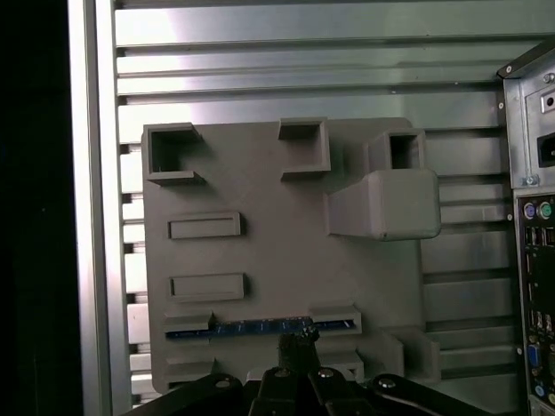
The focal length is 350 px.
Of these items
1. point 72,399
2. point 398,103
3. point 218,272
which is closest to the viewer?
point 218,272

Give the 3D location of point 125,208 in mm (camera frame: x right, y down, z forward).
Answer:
(-121, 0, 280)

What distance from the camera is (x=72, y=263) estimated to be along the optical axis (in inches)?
40.94

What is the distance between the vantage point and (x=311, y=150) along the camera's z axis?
0.916ft

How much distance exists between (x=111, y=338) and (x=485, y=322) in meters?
0.306

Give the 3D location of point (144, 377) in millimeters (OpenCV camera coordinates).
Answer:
(-105, 134, 274)

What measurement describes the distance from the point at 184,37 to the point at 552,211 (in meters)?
0.308

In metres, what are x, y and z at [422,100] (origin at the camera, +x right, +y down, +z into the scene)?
(0.122, -0.090, 0.295)

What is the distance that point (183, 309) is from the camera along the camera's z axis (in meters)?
0.270

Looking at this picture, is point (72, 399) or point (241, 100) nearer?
point (241, 100)

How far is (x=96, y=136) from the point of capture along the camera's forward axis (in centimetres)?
28.1

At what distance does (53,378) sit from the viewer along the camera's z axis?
102.0 cm

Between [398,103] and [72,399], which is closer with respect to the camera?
[398,103]

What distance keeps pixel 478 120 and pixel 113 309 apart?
0.338 m

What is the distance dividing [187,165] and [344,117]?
13.3 centimetres

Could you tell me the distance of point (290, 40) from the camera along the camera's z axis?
29.1 centimetres

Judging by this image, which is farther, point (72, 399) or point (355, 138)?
point (72, 399)

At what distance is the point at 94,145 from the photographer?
0.281 meters

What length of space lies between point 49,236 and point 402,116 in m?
1.101

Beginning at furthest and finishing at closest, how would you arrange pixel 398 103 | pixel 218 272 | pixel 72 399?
1. pixel 72 399
2. pixel 398 103
3. pixel 218 272

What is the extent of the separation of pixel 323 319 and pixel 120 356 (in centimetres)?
16.3

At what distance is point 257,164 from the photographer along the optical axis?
27.8 centimetres

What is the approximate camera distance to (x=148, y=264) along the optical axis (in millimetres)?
272
